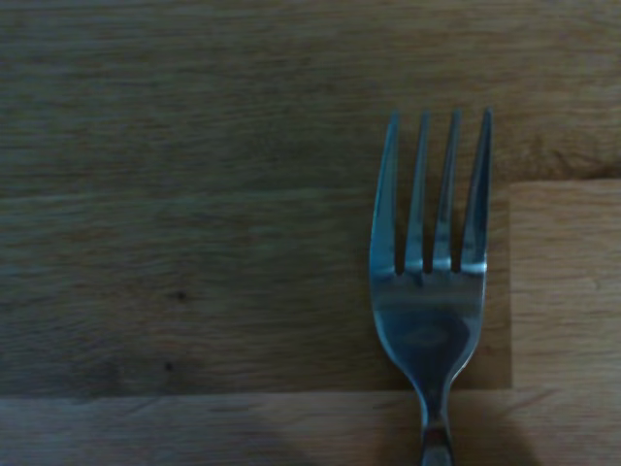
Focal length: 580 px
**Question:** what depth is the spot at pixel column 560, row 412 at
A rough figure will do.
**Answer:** 15cm.

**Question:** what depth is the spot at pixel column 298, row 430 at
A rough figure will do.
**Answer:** 15cm.

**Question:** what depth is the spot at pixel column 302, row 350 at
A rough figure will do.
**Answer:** 15cm.

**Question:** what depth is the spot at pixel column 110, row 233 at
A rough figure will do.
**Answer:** 15cm.

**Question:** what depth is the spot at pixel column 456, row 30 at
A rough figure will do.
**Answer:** 14cm.

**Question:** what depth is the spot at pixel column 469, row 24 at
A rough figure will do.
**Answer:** 14cm.

